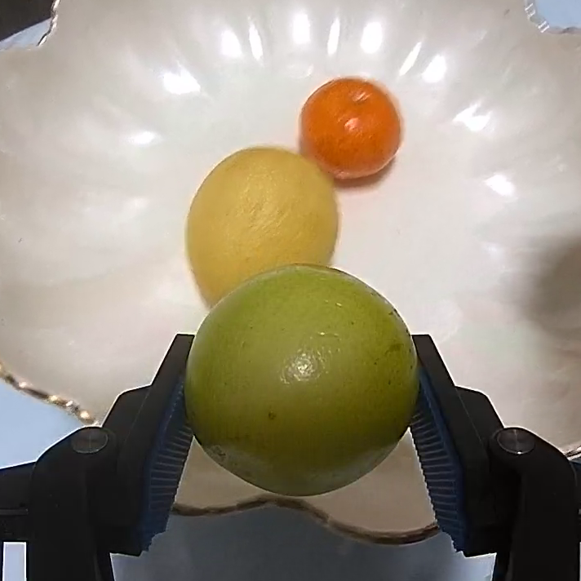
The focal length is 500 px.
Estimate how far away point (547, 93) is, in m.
0.22
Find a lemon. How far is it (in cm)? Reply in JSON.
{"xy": [264, 210], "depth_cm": 16.0}
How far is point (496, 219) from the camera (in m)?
0.22
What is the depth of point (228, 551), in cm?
15.1
